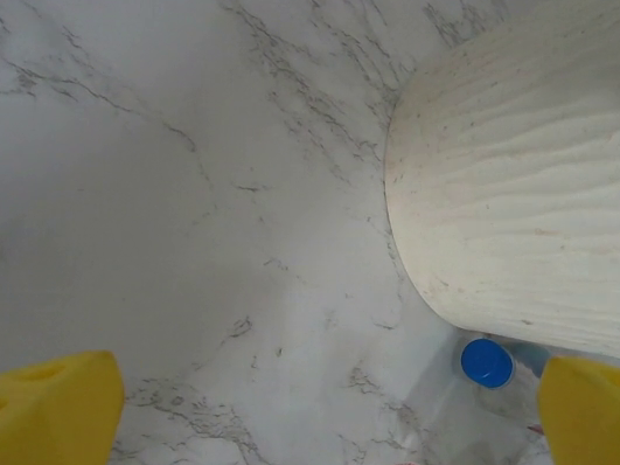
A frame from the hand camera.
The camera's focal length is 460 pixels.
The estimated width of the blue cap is 0.035 m.
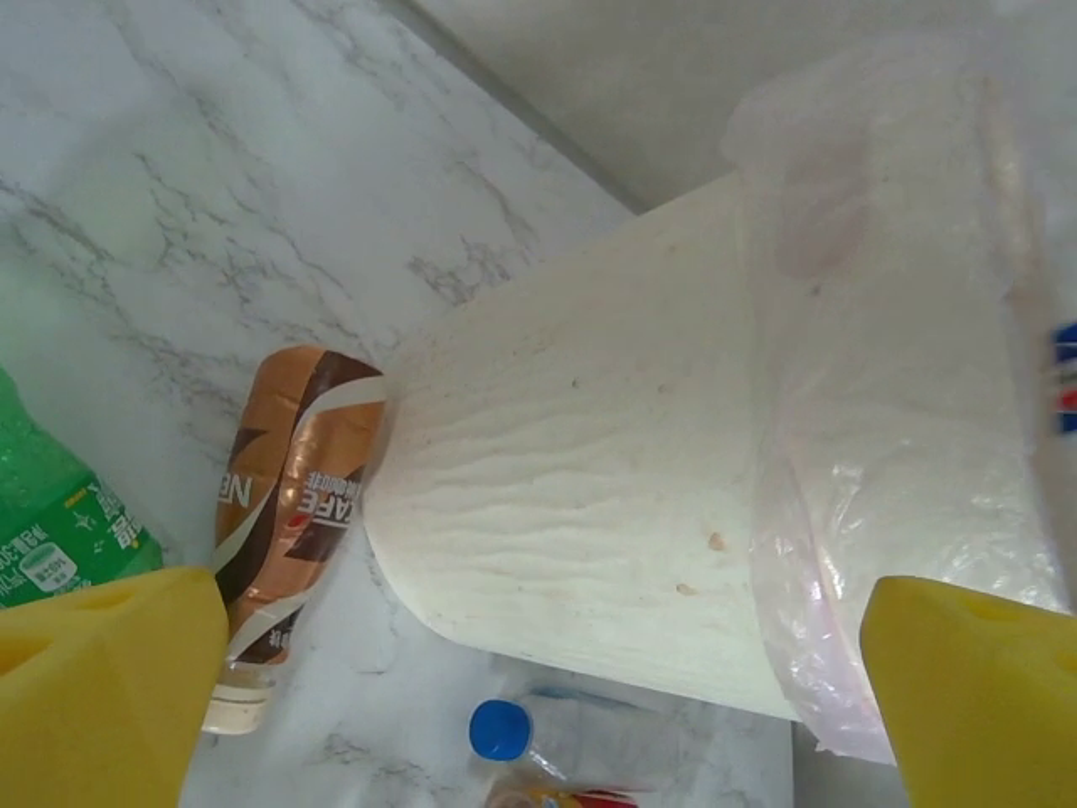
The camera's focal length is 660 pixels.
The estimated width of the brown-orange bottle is 0.050 m.
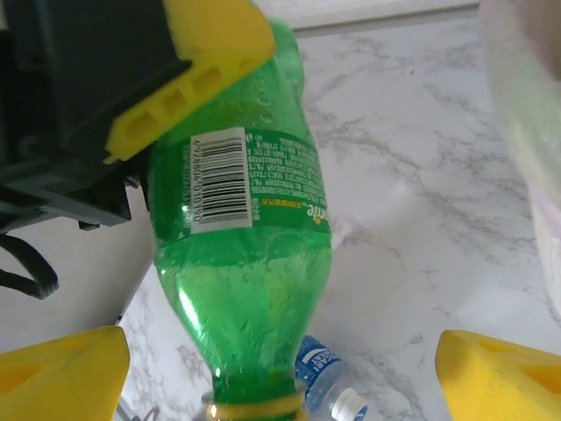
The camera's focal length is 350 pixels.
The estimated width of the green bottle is 0.052 m.
